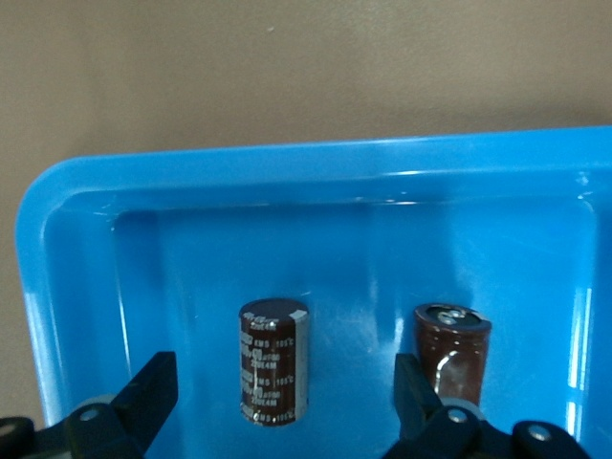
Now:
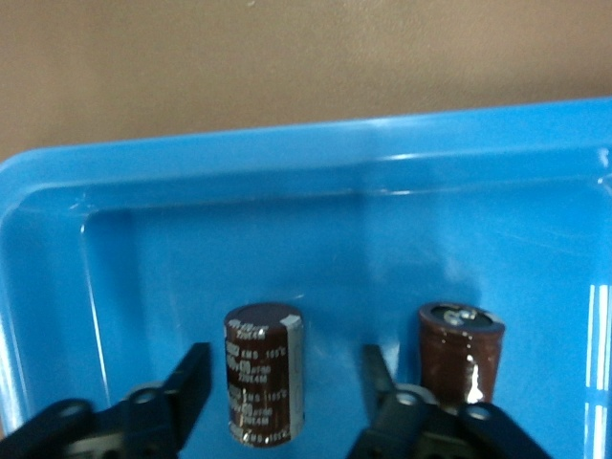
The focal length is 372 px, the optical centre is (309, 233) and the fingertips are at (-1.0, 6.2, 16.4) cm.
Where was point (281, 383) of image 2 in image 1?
[289, 369]
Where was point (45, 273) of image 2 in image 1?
[80, 265]
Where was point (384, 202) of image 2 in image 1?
[387, 211]
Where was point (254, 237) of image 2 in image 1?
[269, 239]
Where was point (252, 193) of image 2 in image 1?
[268, 200]
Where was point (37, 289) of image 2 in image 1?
[73, 279]
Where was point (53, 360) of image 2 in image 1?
[85, 341]
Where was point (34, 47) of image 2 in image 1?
[75, 62]
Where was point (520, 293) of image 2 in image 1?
[508, 295]
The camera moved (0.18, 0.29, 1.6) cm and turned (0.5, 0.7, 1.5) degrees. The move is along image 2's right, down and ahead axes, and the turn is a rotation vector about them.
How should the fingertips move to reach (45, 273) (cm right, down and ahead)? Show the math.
In image 1: (80, 265)
Lens distortion: small
Without the rotation = (80, 265) rotated by (-0.5, -0.7, -1.5) degrees = (74, 275)
Disparity in x = 74 - 45 = 29 px
Pixels from centre = 74 - 309 = -235 px
Depth = (focal length · move right - pixels from centre · move ahead) / disparity = (372 · 0.18 - (-235) · 1.6) / 29 = (66.96 - (-376)) / 29 = 442.96 / 29 = 15.3 cm
Right of the camera = (x - centre x) · depth / focal length = (45 - 309) · 15.3 / 372 = -10.9 cm
Down from the camera = (y - centre y) · depth / focal length = (273 - 233) · 15.3 / 372 = 1.6 cm
Offset = (right, down, depth) - fingertips = (-10.9, 1.6, 15.3) - (-1.0, 6.2, 16.4) = (-9.9, -4.6, -1.1) cm
Between the fingers? no
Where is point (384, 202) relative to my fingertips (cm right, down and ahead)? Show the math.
In image 1: (387, 211)
Lens distortion: small
Without the rotation = (387, 211) rotated by (-0.5, -0.7, -1.5) degrees = (382, 212)
Disparity in y = 212 - 202 = 10 px
Pixels from centre = 212 - 233 = -21 px
Depth = (focal length · move down - pixels from centre · move ahead) / disparity = (372 · 0.29 - (-21) · 1.6) / 10 = (107.88 - (-33.6)) / 10 = 141.48 / 10 = 14.1 cm
Right of the camera = (x - centre x) · depth / focal length = (384 - 309) · 14.1 / 372 = 2.8 cm
Down from the camera = (y - centre y) · depth / focal length = (202 - 233) · 14.1 / 372 = -1.2 cm
Offset = (right, down, depth) - fingertips = (2.8, -1.2, 14.1) - (-1.0, 6.2, 16.4) = (3.8, -7.4, -2.3) cm
Between the fingers? no
